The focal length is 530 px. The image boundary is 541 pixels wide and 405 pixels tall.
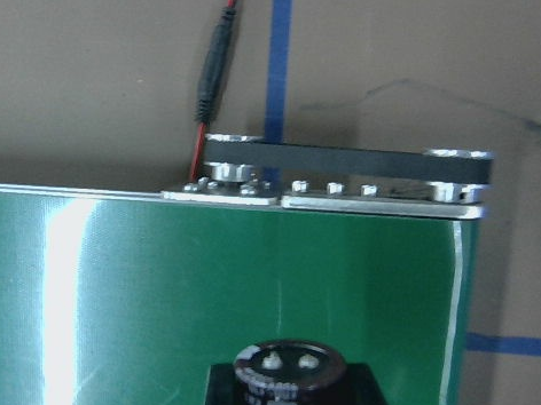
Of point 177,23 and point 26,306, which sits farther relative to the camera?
point 177,23

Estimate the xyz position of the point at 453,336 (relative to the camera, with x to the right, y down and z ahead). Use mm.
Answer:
(76, 56, 222)

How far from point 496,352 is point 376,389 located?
0.599 ft

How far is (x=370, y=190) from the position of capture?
22.0cm

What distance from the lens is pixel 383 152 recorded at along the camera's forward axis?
0.711 ft

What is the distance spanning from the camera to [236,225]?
22.1 centimetres

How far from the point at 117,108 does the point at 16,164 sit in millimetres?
67

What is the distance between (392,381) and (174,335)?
0.095 meters

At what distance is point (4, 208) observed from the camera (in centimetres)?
22.9

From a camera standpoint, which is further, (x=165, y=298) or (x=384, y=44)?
(x=384, y=44)

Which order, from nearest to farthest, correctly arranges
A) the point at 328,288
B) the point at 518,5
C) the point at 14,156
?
the point at 328,288, the point at 518,5, the point at 14,156

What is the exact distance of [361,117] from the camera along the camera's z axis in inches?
10.88

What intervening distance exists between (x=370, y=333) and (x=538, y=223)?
0.119m

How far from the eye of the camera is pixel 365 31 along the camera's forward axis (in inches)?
10.66

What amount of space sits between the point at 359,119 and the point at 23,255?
0.575 feet

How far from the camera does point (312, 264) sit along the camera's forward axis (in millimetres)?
221

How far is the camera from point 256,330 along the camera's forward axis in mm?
228

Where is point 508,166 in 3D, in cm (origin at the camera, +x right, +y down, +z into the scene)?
(12.2, -1.9, 27.5)

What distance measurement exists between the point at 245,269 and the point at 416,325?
2.93 inches

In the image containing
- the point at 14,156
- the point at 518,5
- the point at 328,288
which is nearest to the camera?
the point at 328,288

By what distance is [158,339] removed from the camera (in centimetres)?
23.1

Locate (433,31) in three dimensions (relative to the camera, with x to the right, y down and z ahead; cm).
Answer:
(8.2, -8.6, 26.8)

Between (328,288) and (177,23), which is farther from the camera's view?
(177,23)
